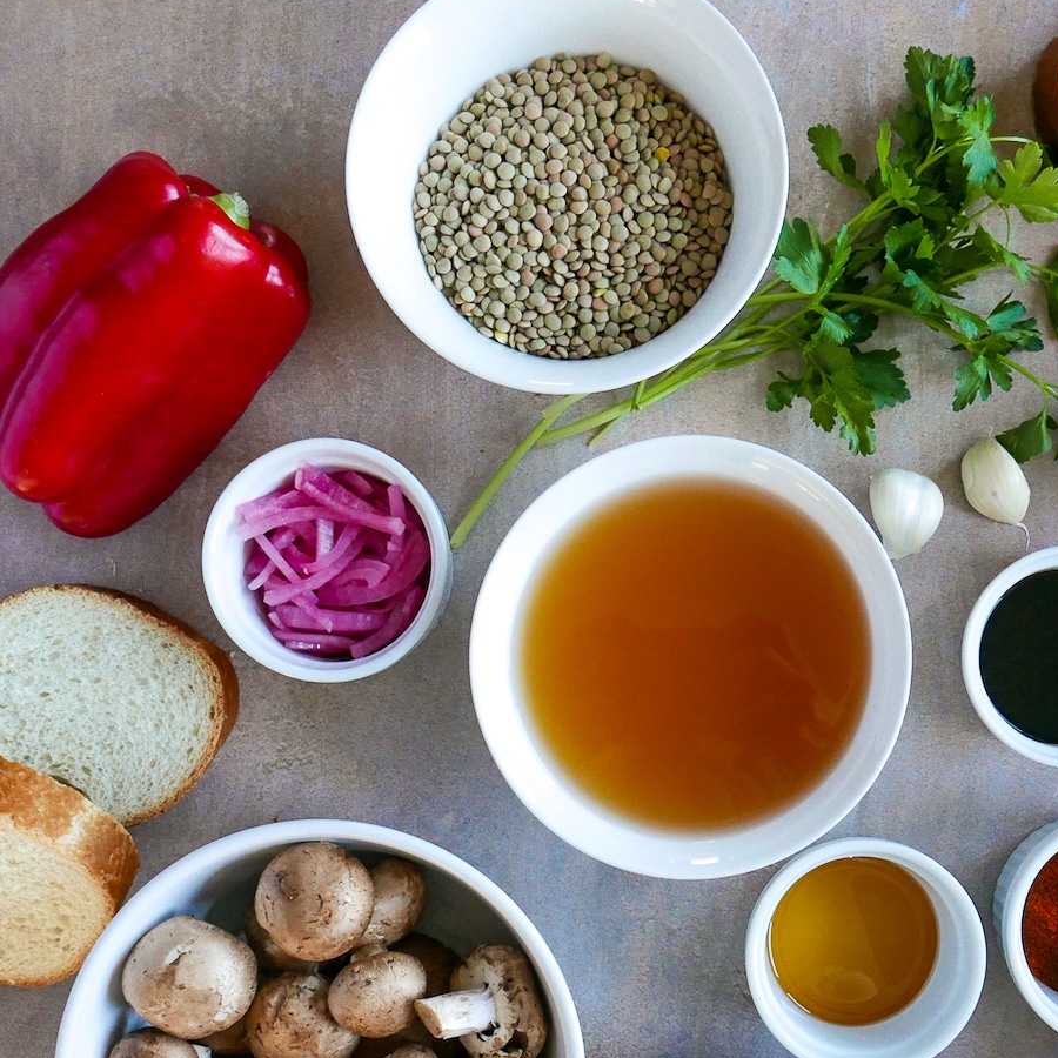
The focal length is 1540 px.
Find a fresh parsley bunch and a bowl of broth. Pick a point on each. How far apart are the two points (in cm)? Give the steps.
Fresh parsley bunch: pixel (926, 285), depth ~ 52.0 cm
Bowl of broth: pixel (690, 656), depth ~ 52.2 cm
Offset in the image plane ~ 14.8 cm
Depth offset = 52.2 - 52.0 = 0.2 cm
Straight-line distance = sqrt(offset in the image plane**2 + depth offset**2) = sqrt(14.8**2 + 0.2**2) = 14.8 cm
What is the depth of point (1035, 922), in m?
0.55
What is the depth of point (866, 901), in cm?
55.0
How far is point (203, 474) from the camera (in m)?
0.55
